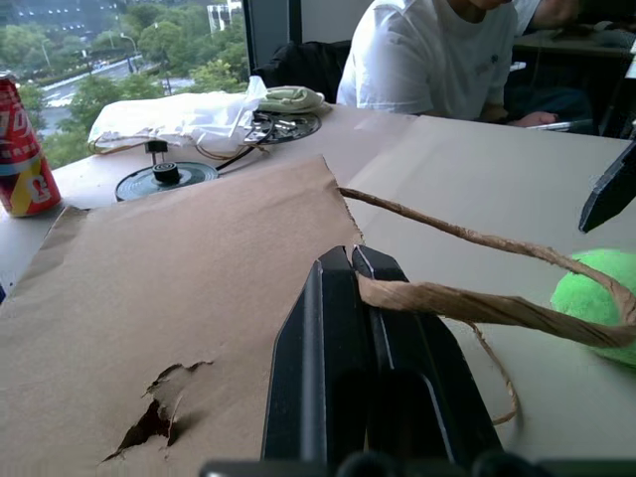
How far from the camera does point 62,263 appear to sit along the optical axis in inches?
6.53

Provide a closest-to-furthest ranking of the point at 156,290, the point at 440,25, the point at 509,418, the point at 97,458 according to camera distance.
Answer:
the point at 97,458, the point at 156,290, the point at 509,418, the point at 440,25

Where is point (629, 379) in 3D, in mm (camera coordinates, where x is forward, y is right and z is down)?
(226, 182, 82)

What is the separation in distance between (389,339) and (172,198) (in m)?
0.159

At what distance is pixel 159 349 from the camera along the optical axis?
0.118 m

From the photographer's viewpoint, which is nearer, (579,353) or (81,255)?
(81,255)

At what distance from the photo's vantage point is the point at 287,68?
3.234 ft

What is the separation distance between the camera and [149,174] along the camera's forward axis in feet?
1.682

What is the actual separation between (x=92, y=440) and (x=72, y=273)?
79 millimetres

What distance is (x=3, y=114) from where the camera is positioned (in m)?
0.410

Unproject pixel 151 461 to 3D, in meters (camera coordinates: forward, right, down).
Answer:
(0.095, -0.041, 0.054)

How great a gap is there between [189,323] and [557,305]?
0.771 ft

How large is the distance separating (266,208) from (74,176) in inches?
20.41

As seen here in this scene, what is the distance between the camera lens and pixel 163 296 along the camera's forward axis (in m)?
0.142

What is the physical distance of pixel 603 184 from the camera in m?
0.200

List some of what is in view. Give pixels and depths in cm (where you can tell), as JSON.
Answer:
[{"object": "white shirt", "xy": [437, 60], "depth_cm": 84.3}, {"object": "small tear", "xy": [154, 422]}]

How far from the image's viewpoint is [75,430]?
10.7 centimetres

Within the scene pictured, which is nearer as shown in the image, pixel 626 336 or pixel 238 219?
pixel 626 336
